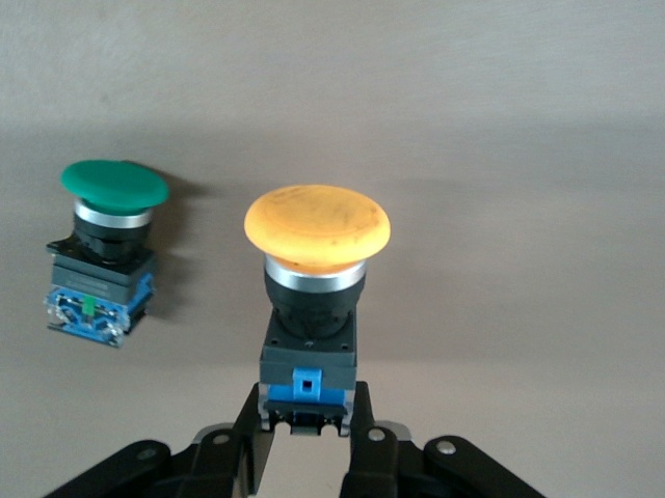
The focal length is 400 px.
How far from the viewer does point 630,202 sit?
18.7 cm

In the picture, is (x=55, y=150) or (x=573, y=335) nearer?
(x=55, y=150)

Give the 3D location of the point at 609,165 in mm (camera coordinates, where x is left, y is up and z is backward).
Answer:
(-124, 40, -180)

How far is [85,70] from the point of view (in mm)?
166

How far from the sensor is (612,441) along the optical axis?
239 mm

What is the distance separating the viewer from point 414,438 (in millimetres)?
238

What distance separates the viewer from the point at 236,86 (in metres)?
0.168

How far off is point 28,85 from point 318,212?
14.6 centimetres

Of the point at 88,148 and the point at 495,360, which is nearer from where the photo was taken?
the point at 88,148

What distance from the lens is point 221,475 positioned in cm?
9.3

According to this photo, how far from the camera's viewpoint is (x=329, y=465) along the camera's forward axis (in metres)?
0.245

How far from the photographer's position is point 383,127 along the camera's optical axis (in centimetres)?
17.4

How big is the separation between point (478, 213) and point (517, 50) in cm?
6.9

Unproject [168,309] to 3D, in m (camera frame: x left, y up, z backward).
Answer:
(0.086, -0.029, -0.207)

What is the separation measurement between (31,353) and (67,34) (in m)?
0.163

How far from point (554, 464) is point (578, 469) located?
0.053 ft

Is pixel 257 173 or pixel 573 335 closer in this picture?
pixel 257 173
